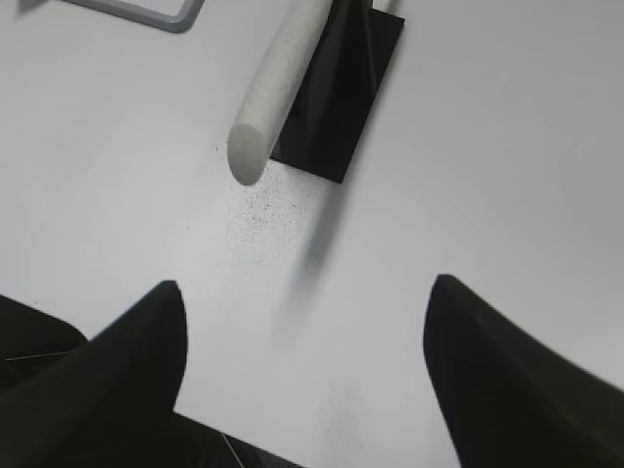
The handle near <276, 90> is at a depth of 20.8 cm.
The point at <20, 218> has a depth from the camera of 34.4 cm.
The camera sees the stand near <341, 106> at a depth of 36.8 cm.
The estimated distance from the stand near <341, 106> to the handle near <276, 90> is 16.8 cm.
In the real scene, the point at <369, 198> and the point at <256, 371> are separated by 14.4 cm, point to point.
